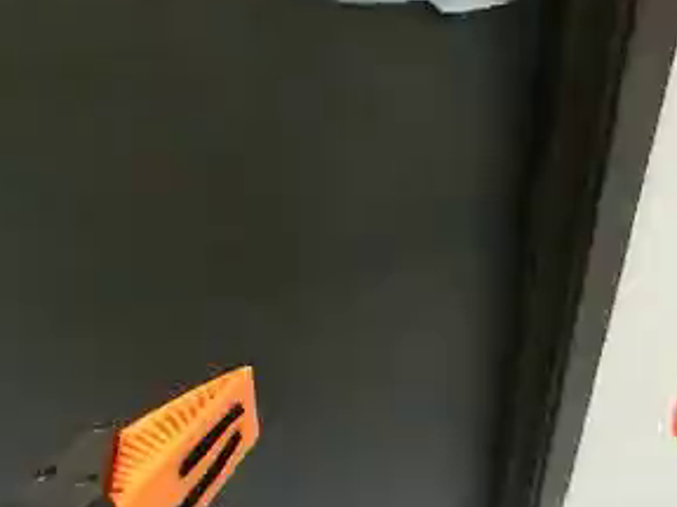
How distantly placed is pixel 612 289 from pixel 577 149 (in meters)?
0.12

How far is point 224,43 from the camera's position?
0.36m

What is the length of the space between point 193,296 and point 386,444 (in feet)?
0.87

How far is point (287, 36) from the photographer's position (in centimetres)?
36.5

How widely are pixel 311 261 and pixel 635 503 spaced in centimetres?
51.8

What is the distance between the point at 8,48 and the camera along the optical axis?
1.139 feet

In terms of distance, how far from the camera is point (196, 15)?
13.89 inches

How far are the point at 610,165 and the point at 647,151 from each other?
0.093 ft

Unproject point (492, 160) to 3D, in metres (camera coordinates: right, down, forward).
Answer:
(0.122, -0.075, 0.435)

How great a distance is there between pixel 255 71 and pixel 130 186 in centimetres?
11.1

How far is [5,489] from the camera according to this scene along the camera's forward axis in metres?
0.52

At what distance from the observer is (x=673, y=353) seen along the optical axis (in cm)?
49.2

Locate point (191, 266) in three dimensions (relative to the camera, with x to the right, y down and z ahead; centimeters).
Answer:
(-10.4, 1.0, 43.6)

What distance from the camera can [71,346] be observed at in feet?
1.49

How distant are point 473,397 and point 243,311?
265 mm

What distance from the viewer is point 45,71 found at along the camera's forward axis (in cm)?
35.6

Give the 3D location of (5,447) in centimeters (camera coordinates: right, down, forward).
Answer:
(-25.4, 15.2, 49.3)

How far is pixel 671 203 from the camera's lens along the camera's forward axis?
1.287 ft
